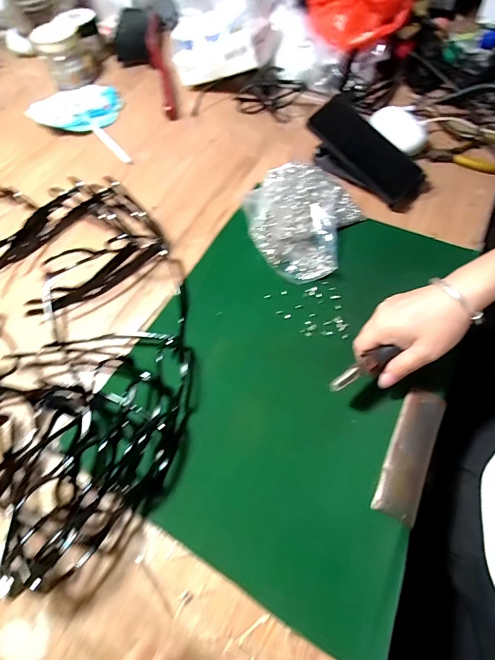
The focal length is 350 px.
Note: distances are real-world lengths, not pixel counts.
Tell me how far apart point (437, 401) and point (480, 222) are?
254mm

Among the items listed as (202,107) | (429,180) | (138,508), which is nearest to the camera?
(138,508)

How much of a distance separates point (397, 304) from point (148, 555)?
31.0 cm

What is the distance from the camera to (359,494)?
32.5 centimetres

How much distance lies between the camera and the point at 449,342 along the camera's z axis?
304 millimetres

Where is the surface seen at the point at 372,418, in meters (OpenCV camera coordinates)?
(0.123, 0.084, 0.353)

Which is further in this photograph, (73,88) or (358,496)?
(73,88)

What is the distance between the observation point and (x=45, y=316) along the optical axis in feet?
1.37

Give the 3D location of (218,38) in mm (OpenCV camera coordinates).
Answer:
(-49, -495, 559)

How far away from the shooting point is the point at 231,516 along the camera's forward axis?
322 millimetres

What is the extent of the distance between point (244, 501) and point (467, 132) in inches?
23.57

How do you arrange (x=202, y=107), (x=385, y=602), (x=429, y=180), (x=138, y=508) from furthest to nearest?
(x=202, y=107) > (x=429, y=180) > (x=138, y=508) > (x=385, y=602)

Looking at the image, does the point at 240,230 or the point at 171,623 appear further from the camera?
the point at 240,230

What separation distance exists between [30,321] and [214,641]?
35.8 cm

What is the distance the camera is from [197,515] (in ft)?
1.06

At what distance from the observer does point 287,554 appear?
309mm

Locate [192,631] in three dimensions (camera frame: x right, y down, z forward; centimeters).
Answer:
(-4.3, 23.2, 29.8)

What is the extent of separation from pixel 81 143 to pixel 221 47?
0.951ft

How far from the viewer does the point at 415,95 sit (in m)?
0.55

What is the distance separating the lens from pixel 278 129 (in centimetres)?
57.2

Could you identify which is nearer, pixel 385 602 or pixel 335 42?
pixel 385 602

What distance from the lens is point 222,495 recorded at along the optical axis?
32.9 cm

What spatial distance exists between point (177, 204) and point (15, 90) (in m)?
0.47
